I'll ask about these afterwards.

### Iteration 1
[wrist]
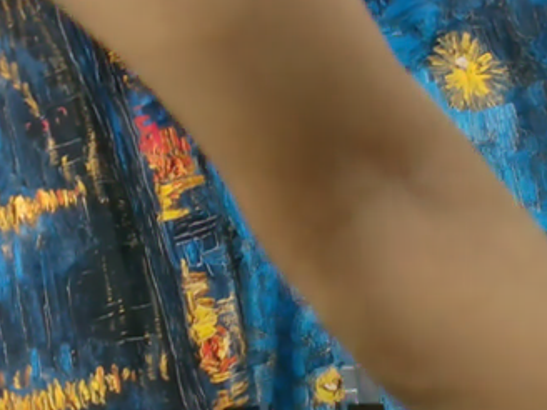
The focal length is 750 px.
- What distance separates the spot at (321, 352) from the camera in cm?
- 51.8 cm
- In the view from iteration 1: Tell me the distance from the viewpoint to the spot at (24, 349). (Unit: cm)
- 54.3 cm

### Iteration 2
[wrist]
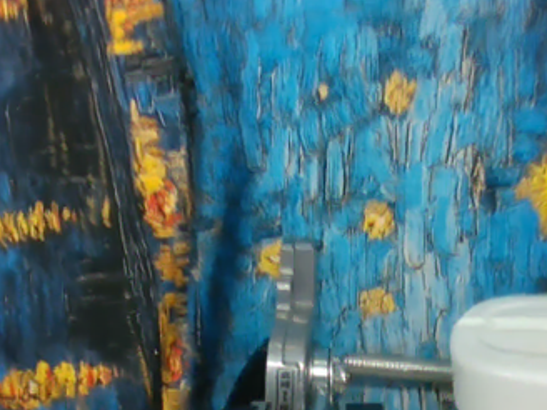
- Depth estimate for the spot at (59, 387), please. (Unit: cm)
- 52.7 cm
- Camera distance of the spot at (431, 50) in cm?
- 46.4 cm
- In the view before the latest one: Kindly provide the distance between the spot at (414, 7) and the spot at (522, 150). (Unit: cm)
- 13.4 cm
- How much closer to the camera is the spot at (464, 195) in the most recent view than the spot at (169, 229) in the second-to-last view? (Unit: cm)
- 7.3 cm
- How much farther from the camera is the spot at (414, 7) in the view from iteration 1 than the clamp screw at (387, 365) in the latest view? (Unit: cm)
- 8.3 cm
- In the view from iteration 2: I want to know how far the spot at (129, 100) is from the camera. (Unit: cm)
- 49.4 cm
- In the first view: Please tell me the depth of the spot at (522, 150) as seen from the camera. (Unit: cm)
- 52.9 cm
